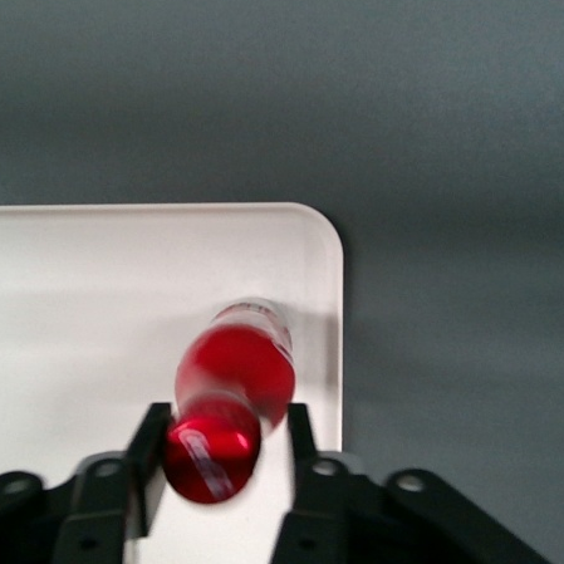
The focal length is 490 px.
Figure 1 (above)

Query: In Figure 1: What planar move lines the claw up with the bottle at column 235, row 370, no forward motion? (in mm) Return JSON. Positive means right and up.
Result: {"right_mm": 3, "up_mm": 9}
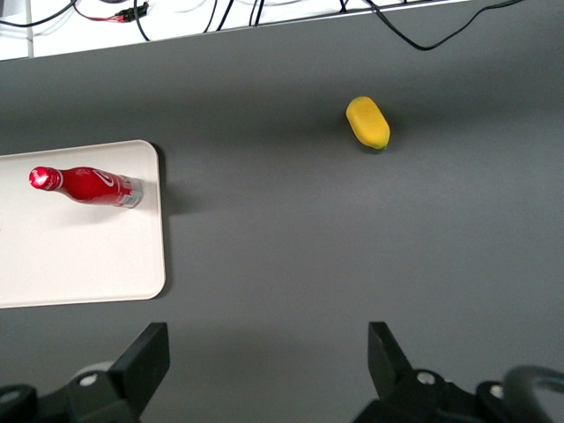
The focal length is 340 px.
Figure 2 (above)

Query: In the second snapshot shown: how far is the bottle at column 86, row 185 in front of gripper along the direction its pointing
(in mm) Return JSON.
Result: {"result_mm": 304}
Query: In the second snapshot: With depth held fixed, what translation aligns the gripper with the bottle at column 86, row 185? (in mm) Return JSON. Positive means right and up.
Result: {"right_mm": -259, "up_mm": 50}
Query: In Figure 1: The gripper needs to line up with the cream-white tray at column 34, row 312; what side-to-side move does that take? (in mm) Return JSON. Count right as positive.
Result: {"right_mm": -139}
